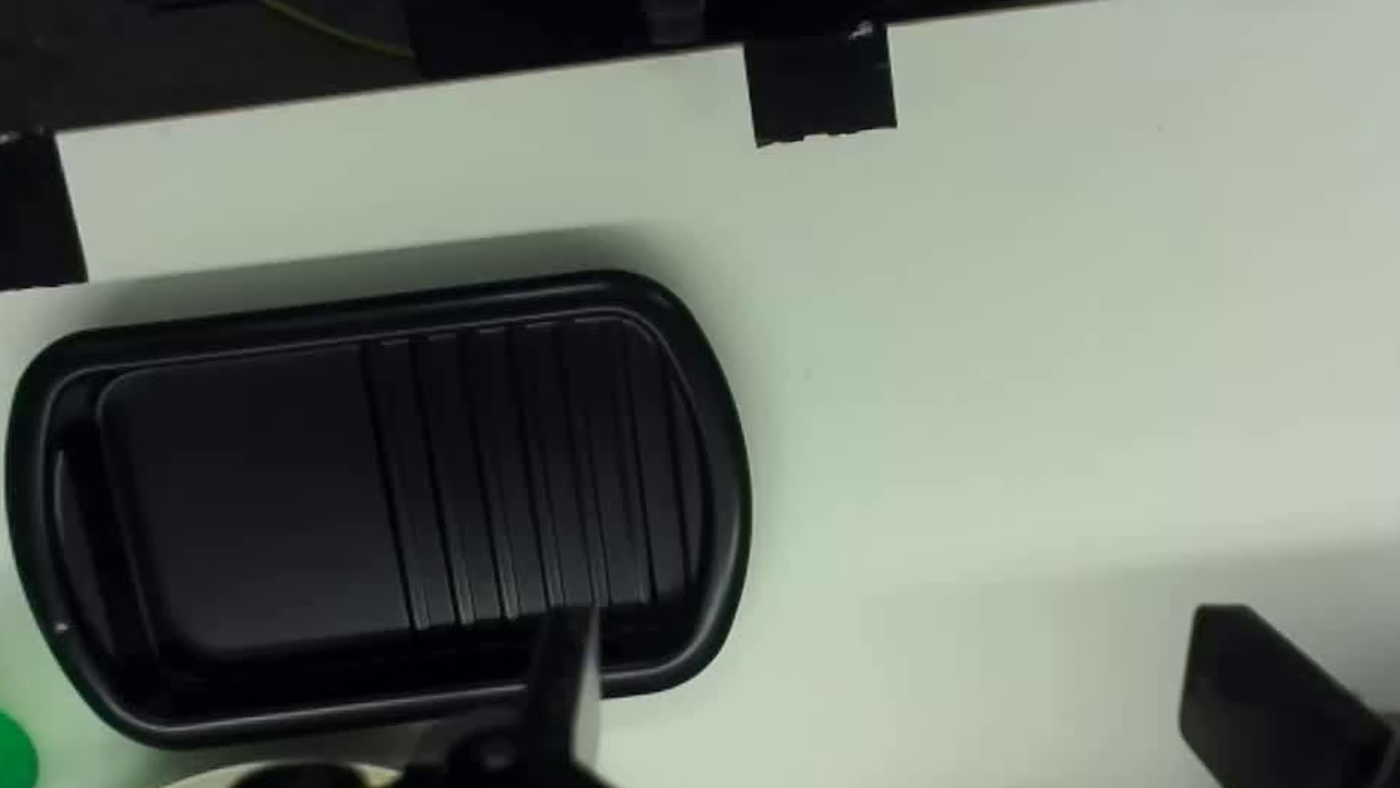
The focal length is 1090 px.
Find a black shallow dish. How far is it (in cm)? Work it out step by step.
Pixel: (330, 482)
Edge pixels: (16, 554), (746, 468)
Size in the image = sqrt((746 - 16)^2 + (554 - 468)^2) = 735 px
True size: about 25.6 cm
Depth = focal length * true size / size in the image = 1090 * 25.6 / 735 = 38.0 cm
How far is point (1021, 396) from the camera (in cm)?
40.8
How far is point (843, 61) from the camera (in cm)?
37.9
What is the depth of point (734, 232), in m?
0.391
